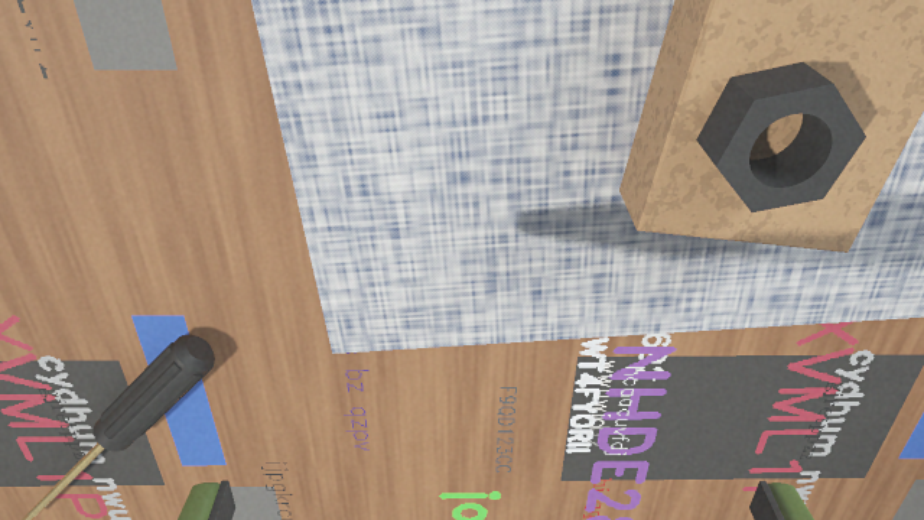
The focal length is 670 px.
1. Tell me how far into the scene the box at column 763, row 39 sits, measured from the camera.
[a] 10.5 cm [b] 28.0 cm [c] 17.1 cm [d] 45.9 cm
c
2. Tell me if the nut is further right than the fingers.
[a] Yes [b] No
a
3. How far is the screwdriver from my fingertips?
[a] 17.3 cm [b] 26.4 cm
a
4. How far do the fingertips need to slide left or right to match up with the box?
[a] left 7.1 cm [b] right 7.1 cm
b
